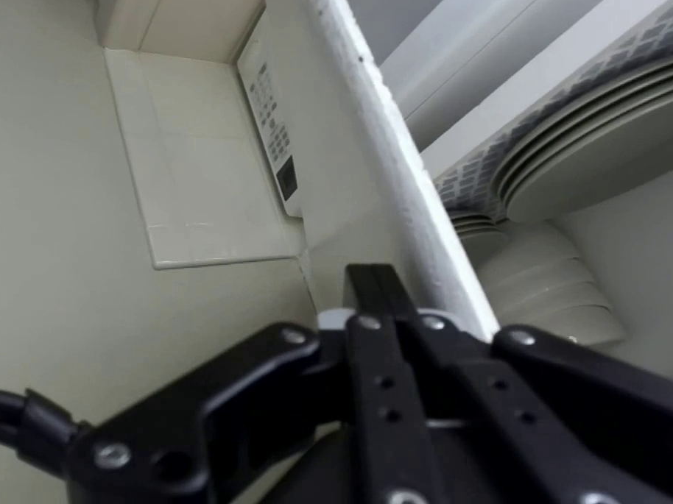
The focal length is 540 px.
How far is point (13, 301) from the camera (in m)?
0.573
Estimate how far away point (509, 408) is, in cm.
9.0
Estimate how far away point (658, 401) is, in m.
0.099
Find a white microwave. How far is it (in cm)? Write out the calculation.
Location: (269, 118)
Edge pixels: (251, 35), (284, 210)
Size in the image = √((284 − 251)² + (210 − 35)²) = 178 px
Physical size ≈ 28.2 cm
Depth = focal length × physical size / size in the image = 540 × 28.2 / 178 = 85.6 cm
